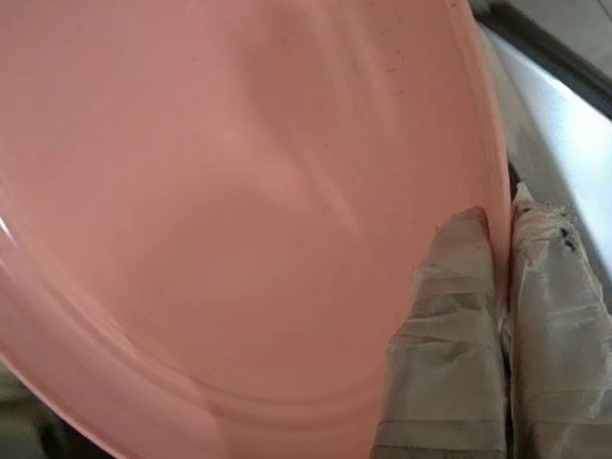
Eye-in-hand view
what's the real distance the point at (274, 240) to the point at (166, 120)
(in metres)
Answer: 0.046
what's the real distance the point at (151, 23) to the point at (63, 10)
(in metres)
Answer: 0.023
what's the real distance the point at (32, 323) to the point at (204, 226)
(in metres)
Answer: 0.061
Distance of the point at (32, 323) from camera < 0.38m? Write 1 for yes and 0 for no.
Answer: 1
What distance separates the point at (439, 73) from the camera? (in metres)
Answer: 0.143
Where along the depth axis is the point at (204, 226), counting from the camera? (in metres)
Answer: 0.213
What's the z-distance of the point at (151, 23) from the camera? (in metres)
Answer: 0.194
